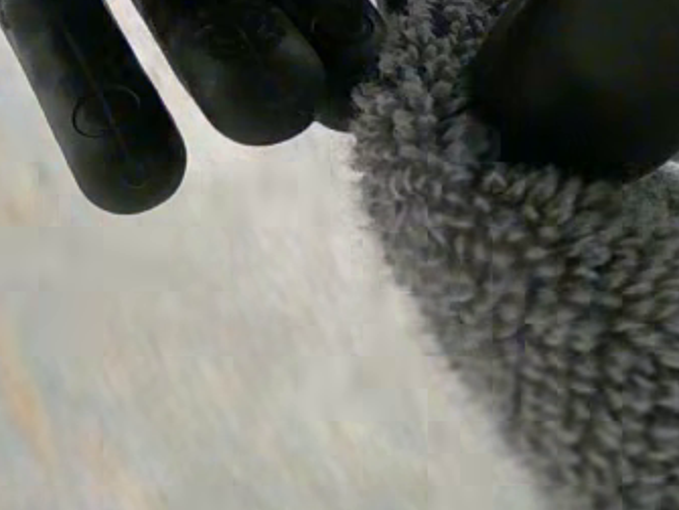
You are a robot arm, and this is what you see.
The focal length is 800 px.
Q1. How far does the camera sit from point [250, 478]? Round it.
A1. 55 cm

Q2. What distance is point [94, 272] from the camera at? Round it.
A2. 58 cm

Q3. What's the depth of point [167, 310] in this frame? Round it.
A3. 58 cm

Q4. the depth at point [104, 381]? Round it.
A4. 56 cm

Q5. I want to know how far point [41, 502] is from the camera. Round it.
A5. 54 cm

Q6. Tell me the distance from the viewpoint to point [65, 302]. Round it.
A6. 57 cm

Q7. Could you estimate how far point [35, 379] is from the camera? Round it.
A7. 56 cm

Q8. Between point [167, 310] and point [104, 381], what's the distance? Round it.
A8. 6 cm

